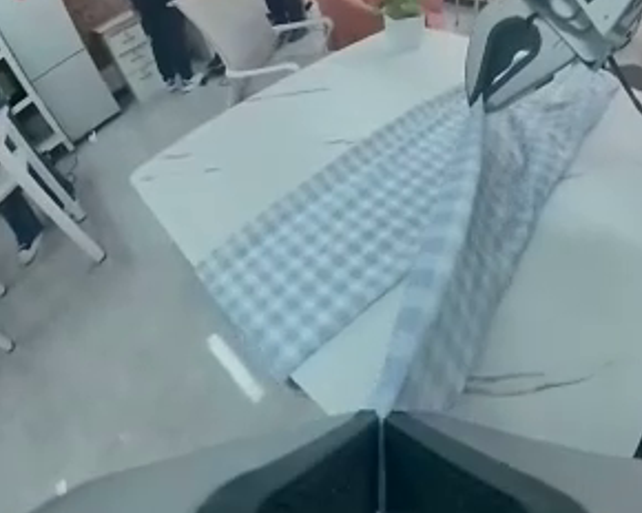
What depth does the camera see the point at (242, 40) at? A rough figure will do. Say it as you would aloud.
forty-eight inches

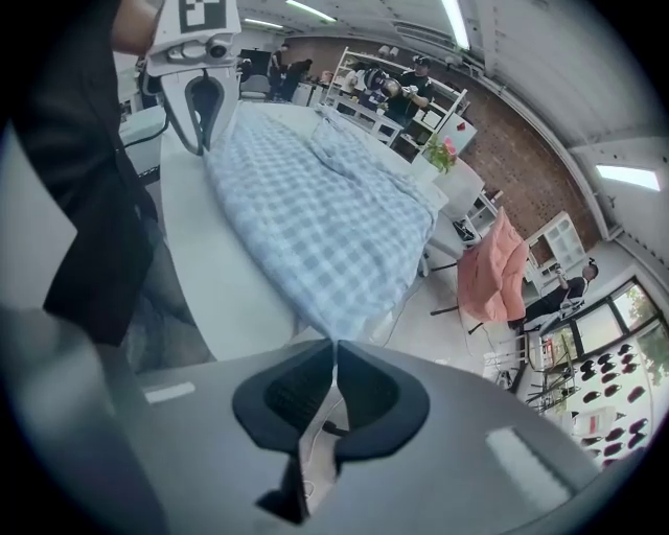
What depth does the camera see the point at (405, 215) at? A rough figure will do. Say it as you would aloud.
ten inches

